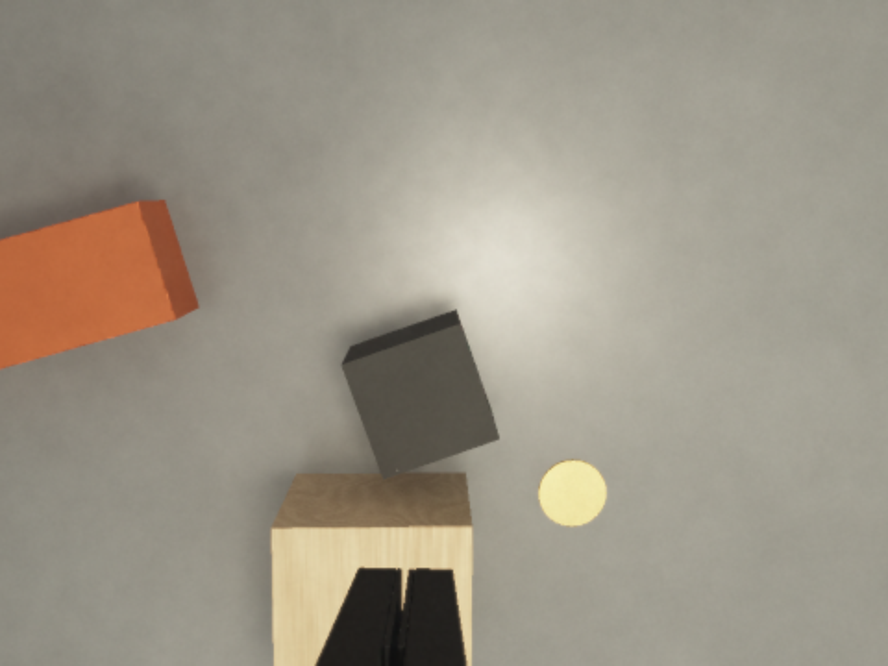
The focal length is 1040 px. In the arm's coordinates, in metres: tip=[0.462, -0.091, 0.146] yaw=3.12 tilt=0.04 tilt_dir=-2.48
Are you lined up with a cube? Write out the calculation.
Cube: pixel (419, 394)
Spot straight below the gripper: (421, 338)
Gap right in the image ~ -0.001 m
Gap up in the image ~ -0.018 m
Image right, in the arm's axes = (cos(yaw), sin(yaw)) = (cos(3.12), sin(3.12)) = (-1.000, 0.022)
Image up, in the arm's axes = (-sin(yaw), cos(yaw)) = (-0.022, -1.000)
Move = gap right * image right + gap up * image up = -0.001 * (-1.000, 0.022) + (-0.018) * (-0.022, -1.000) = (0.001, 0.018) m
Goal = tip + move = (0.462, -0.091) + (0.001, 0.018) = (0.463, -0.073) m
Distance to move = sqrt(0.001**2 + 0.018**2) = 0.018 m
Lined up (within 0.02 m)? 0.018 < 0.02, so yes
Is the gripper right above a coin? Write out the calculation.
Coin: pixel (572, 493)
Spot straight below the gripper: (421, 338)
Gap right in the image ~ 0.056 m
Gap up in the image ~ -0.063 m
Image right, in the arm's axes = (cos(yaw), sin(yaw)) = (cos(3.12), sin(3.12)) = (-1.000, 0.022)
Image up, in the arm's axes = (-sin(yaw), cos(yaw)) = (-0.022, -1.000)
Move = gap right * image right + gap up * image up = 0.056 * (-1.000, 0.022) + (-0.063) * (-0.022, -1.000) = (-0.055, 0.064) m
Goal = tip + move = (0.462, -0.091) + (-0.055, 0.064) = (0.407, -0.027) m
Distance to move = sqrt((-0.055)**2 + 0.064**2) = 0.084 m
Lined up (within 0.02 m)? 0.084 >= 0.02, so no
